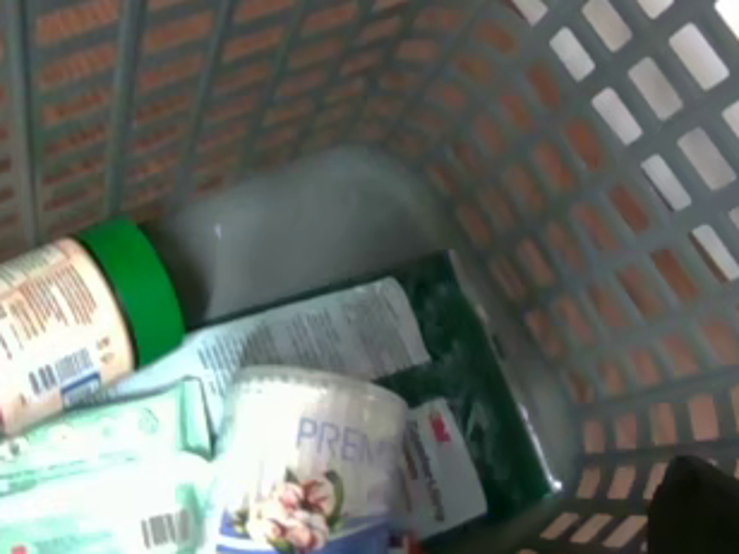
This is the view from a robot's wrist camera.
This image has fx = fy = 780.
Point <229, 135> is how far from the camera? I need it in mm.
347
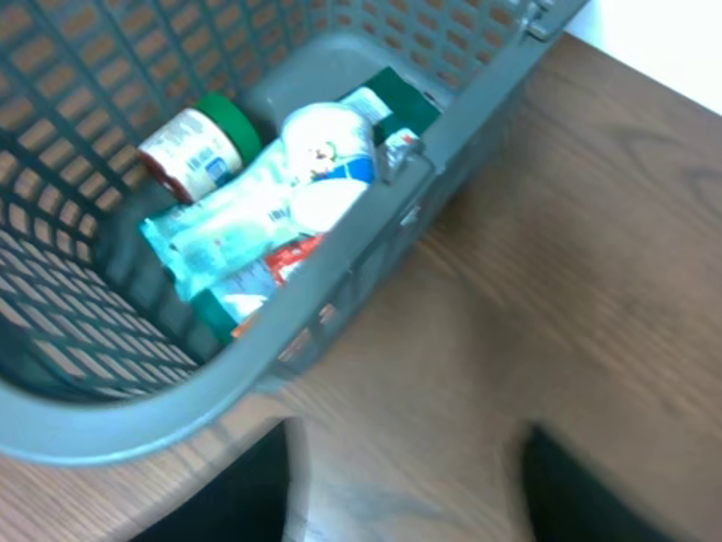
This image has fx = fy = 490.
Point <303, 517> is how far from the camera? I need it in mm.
408
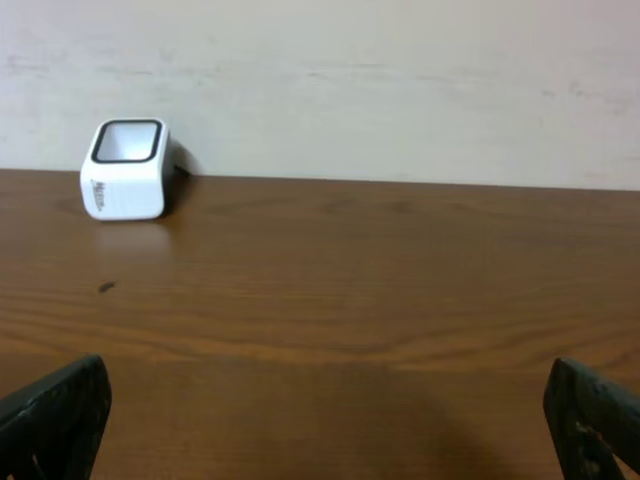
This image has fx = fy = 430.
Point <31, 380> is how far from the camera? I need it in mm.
301
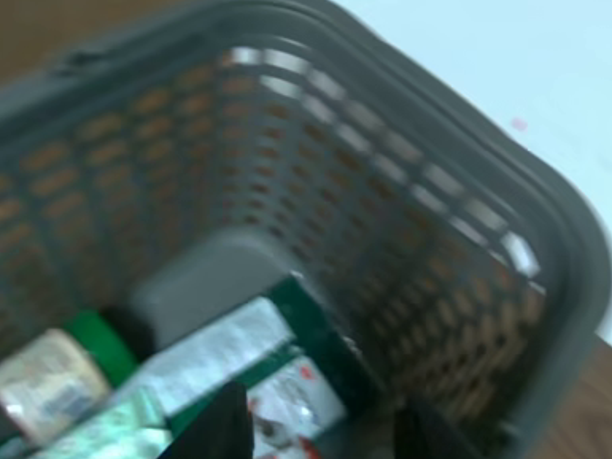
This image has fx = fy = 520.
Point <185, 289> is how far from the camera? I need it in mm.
486
